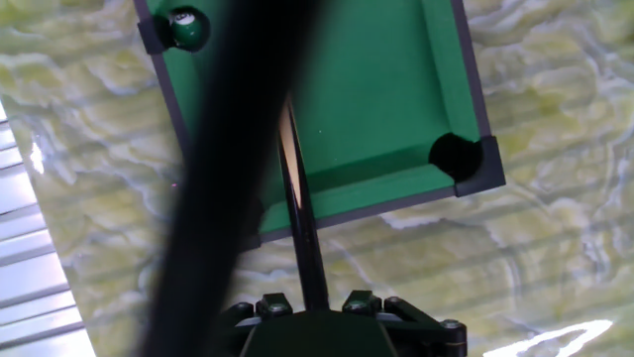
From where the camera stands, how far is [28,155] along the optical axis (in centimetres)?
40.4

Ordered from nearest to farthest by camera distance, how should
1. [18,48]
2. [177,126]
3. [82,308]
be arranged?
[177,126], [18,48], [82,308]

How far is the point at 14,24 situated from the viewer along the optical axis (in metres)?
0.386

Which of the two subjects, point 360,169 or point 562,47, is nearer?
point 360,169

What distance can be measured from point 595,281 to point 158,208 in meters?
0.420

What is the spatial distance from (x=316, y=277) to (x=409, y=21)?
0.672 feet

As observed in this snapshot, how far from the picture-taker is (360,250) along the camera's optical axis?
16.61 inches

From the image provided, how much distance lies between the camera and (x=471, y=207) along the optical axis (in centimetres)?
41.7

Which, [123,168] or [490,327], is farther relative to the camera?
[490,327]

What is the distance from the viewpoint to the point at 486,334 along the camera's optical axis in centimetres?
43.7

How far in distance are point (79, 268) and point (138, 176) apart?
10.6 centimetres

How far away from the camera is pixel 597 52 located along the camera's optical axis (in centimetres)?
39.7

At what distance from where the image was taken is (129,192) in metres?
0.411

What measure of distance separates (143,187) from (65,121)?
88 millimetres

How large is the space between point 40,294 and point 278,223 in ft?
0.852

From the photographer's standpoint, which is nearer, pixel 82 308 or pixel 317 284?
pixel 317 284

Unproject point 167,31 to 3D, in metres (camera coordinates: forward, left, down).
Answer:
(0.334, 0.114, -0.114)

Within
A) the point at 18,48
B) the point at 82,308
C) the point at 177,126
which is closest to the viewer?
the point at 177,126

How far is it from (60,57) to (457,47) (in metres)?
0.332

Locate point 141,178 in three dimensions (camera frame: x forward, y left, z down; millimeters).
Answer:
(409, 164, -6)

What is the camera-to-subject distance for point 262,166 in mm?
359

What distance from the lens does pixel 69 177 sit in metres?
0.408

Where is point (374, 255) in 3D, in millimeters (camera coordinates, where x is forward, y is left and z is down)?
(423, -51, 67)
